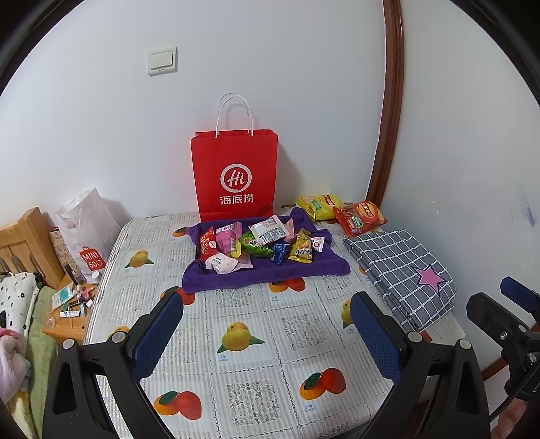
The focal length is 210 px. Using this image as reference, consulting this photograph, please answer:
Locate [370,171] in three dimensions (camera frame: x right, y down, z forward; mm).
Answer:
(446, -268, 776)

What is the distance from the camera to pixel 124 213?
62.5 centimetres

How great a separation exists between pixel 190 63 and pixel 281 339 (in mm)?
729

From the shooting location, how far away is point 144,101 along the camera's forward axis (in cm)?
43.8

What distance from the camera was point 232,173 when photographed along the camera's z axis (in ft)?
1.741

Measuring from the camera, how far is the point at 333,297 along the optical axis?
43.4 cm

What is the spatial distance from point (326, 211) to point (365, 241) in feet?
0.552

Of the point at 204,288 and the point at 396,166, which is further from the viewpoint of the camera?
the point at 396,166

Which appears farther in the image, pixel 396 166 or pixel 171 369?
pixel 396 166

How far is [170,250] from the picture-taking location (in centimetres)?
52.5

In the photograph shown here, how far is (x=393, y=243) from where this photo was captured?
55.8 centimetres

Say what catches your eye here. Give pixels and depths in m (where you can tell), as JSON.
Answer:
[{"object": "yellow chip bag", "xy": [319, 206], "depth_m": 0.661}, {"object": "fruit-print cover", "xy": [236, 341], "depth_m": 0.341}, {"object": "orange-red chip bag", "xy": [359, 217], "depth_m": 0.625}, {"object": "pink star", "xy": [430, 278], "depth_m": 0.428}, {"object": "purple cloth", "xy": [303, 270], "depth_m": 0.467}, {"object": "white shopping bag", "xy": [86, 229]}]

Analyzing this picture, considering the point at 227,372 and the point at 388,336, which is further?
the point at 227,372

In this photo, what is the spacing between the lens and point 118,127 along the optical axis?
17.91 inches

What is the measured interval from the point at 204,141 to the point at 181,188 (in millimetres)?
229

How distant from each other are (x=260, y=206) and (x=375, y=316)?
1.808ft

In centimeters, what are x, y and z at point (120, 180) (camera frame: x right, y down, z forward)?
(-49.2, -18.0, 55.6)

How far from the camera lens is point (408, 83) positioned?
47.8cm
